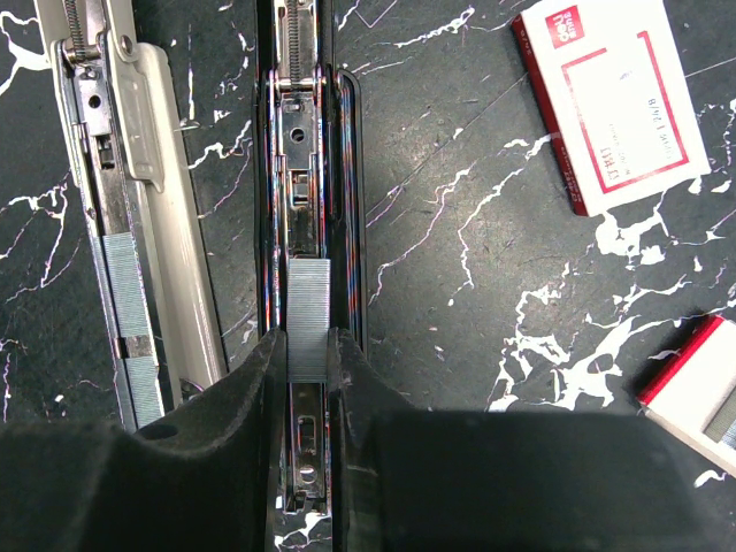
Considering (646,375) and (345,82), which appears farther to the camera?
(646,375)

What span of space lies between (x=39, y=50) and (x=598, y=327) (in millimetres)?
225

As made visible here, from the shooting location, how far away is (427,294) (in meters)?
0.182

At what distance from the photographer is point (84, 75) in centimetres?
14.8

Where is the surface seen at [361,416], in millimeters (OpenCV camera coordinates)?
(-1, 23, 81)

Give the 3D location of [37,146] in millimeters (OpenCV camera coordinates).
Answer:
(-124, -49, 178)

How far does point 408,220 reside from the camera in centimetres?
17.8

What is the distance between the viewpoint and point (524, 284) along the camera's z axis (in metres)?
0.180

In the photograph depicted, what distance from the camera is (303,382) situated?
148 mm

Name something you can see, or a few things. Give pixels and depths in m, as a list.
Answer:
- shiny rail (305,173): 0.149 m
- red label (565,25): 0.157 m

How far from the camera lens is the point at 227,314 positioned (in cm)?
18.6

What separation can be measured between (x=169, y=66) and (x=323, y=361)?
0.387 feet

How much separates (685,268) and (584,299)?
0.035 metres

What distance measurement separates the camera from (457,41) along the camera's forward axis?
0.169m

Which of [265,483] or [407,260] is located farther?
[407,260]

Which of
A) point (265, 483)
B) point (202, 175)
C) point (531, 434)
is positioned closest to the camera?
point (531, 434)

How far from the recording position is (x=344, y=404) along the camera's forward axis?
3.45 inches

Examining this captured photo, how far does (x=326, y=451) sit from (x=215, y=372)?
58mm
